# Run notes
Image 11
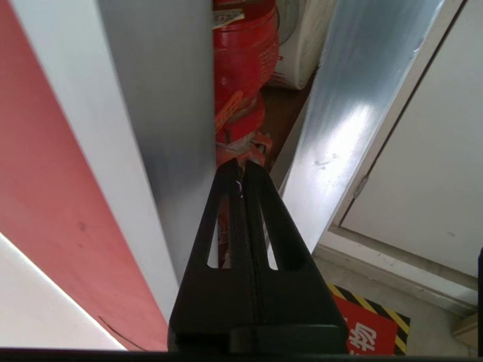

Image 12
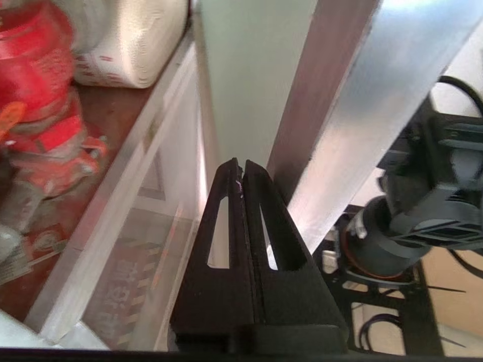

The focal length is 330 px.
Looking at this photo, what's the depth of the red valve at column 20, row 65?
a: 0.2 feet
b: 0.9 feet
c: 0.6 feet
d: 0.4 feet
b
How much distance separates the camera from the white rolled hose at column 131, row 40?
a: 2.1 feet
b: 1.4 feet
b
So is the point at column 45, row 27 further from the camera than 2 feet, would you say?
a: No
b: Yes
a
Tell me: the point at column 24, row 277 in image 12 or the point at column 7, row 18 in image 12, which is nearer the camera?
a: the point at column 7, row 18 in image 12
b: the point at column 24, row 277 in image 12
a
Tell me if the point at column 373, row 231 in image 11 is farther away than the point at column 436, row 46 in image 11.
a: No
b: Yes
b
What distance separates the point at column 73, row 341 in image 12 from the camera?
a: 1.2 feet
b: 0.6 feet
a
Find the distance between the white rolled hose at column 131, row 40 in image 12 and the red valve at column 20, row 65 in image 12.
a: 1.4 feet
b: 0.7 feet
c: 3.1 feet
b
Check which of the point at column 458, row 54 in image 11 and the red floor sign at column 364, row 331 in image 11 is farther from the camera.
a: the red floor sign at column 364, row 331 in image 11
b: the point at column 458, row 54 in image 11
a
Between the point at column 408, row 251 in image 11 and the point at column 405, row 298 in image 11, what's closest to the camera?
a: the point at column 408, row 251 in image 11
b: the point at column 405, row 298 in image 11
a
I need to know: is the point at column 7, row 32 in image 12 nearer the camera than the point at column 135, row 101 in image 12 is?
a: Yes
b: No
a
